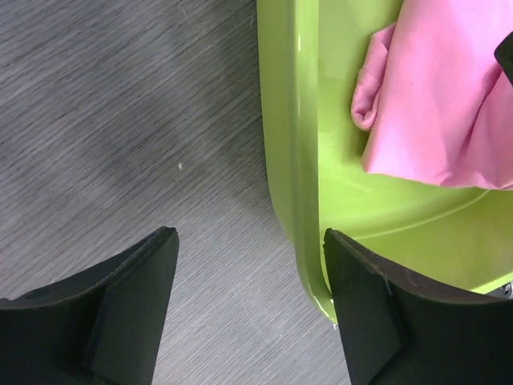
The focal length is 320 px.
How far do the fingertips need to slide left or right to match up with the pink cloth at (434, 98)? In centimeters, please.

12.2 cm right

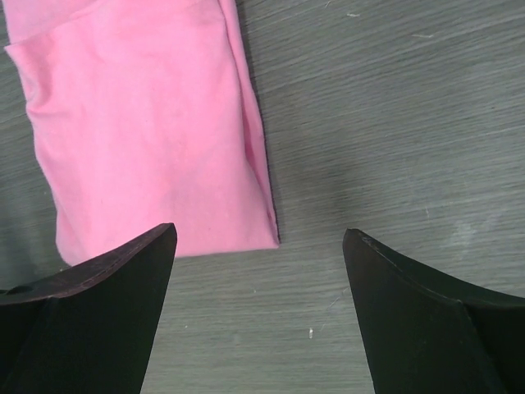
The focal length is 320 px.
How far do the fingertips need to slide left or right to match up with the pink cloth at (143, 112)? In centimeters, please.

9.5 cm left

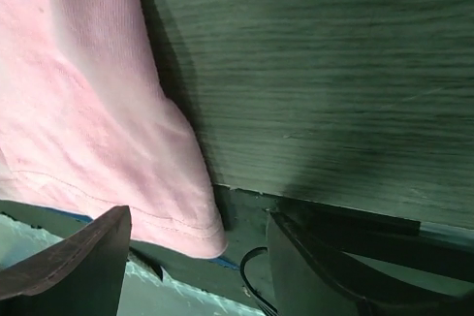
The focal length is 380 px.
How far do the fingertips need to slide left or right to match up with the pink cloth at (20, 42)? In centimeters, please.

6.7 cm left

